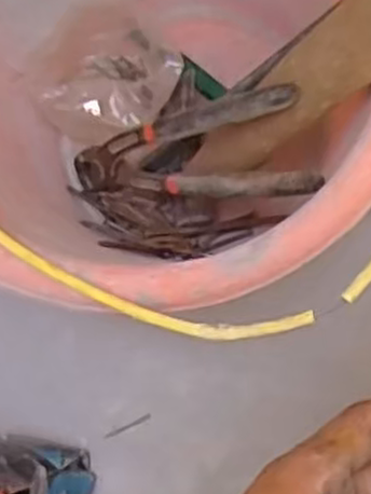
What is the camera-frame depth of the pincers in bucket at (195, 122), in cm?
47.4
